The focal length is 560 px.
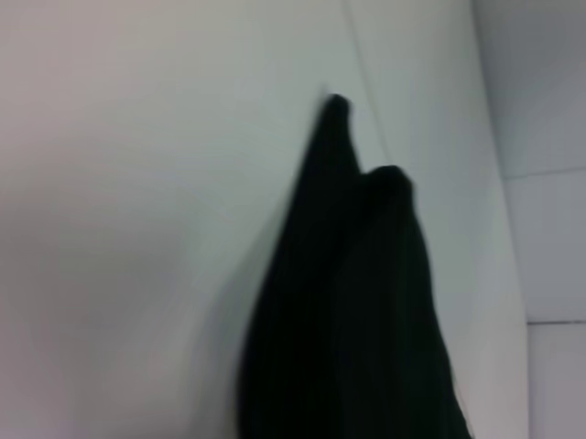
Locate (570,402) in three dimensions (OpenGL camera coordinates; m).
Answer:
(0.530, -0.336, -1.050)

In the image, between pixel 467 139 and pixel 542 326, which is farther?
pixel 542 326

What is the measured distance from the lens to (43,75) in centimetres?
13.1

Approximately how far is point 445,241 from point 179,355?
1.343 ft

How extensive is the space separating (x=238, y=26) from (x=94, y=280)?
0.121m

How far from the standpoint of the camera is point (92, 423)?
136mm

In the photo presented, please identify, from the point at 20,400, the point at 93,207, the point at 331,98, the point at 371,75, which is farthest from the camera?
the point at 371,75

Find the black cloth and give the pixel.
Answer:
(357,311)

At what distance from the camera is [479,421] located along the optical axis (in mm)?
599

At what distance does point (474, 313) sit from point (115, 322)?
565 mm

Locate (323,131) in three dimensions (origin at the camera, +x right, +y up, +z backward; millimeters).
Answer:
(19, 47, -284)

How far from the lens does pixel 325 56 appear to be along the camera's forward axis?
11.67 inches

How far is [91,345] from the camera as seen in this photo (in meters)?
0.138

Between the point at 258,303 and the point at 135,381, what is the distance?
69 millimetres

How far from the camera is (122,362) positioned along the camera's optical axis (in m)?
0.147

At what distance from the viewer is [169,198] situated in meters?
0.170

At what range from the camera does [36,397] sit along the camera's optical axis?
123mm

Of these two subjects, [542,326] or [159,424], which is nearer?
[159,424]
